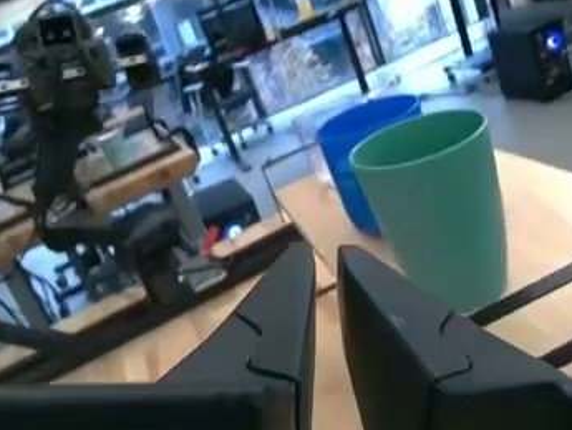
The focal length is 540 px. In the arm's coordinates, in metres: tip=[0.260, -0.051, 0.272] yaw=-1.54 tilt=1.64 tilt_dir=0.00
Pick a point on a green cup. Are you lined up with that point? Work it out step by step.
Green cup: at (428, 210)
Spot straight below the gripper: below the image
Offset right in the image ≈ 0.043 m
Offset up in the image ≈ 0.161 m
Image right, in the arm's axes = (cos(yaw), sin(yaw)) = (cos(-1.54), sin(-1.54)) = (0.031, -1.000)
Image up, in the arm's axes = (-sin(yaw), cos(yaw)) = (1.000, 0.031)
Move = offset right · image right + offset up · image up = 0.043 · (0.031, -1.000) + 0.161 · (1.000, 0.031) = (0.162, -0.038) m
Goal = tip + move = (0.260, -0.051) + (0.162, -0.038) = (0.422, -0.089) m
Distance to move = √(0.162² + (-0.038)²) = 0.166 m
Lined up (within 0.02 m)? 0.166 ≥ 0.02, so no
